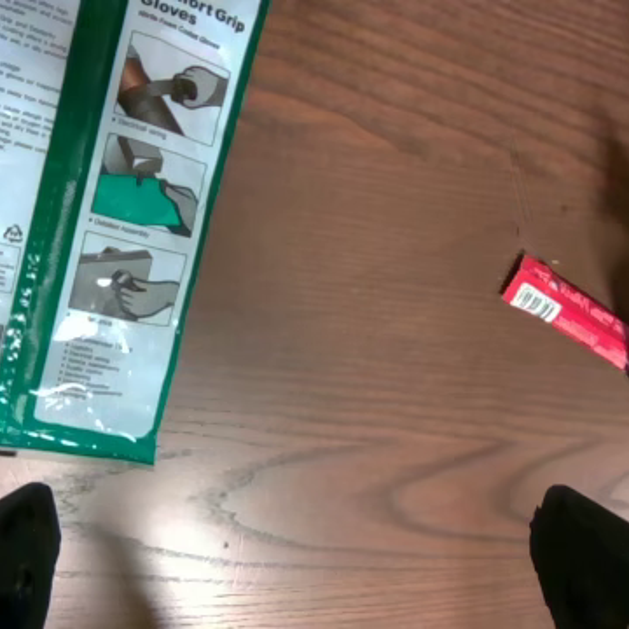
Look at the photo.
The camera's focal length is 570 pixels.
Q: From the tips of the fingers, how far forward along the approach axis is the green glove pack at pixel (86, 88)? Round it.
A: Roughly 21 cm.
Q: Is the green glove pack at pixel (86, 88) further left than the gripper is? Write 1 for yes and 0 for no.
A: 1
